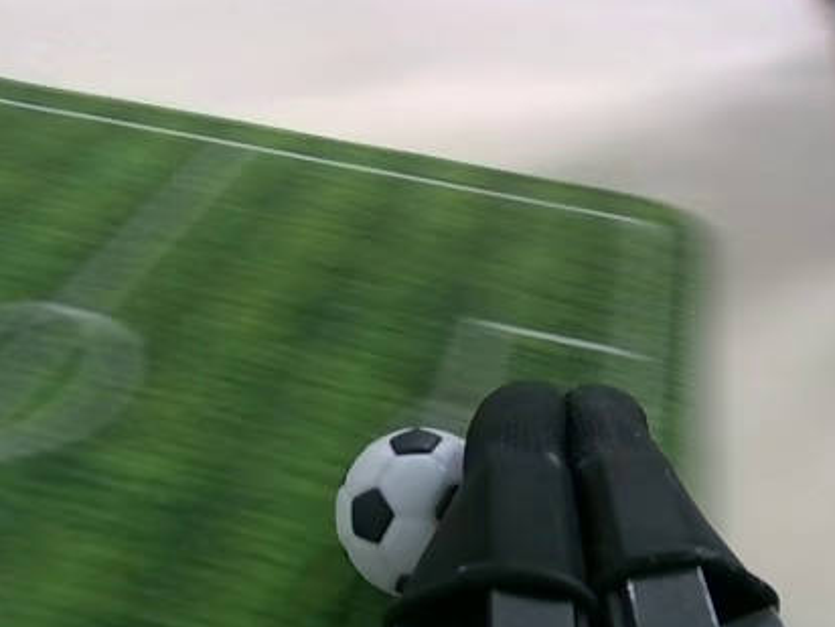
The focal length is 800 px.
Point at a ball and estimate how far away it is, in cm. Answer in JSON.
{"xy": [400, 488], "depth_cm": 11.3}
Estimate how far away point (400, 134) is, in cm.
22.6
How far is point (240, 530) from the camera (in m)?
0.123
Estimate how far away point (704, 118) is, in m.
0.247
